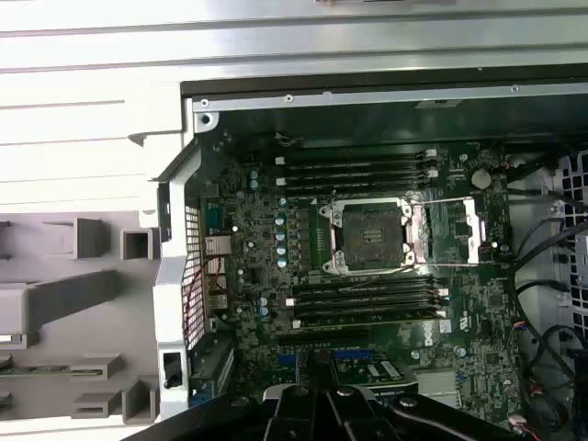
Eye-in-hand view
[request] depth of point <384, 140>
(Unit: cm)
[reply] 35.3
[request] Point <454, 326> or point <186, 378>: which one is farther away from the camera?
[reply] point <454, 326>
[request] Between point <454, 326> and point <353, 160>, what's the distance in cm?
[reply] 19.6
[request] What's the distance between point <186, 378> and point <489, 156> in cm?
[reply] 34.7
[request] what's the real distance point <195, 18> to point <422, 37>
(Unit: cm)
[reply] 24.5
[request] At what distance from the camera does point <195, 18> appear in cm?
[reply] 38.5
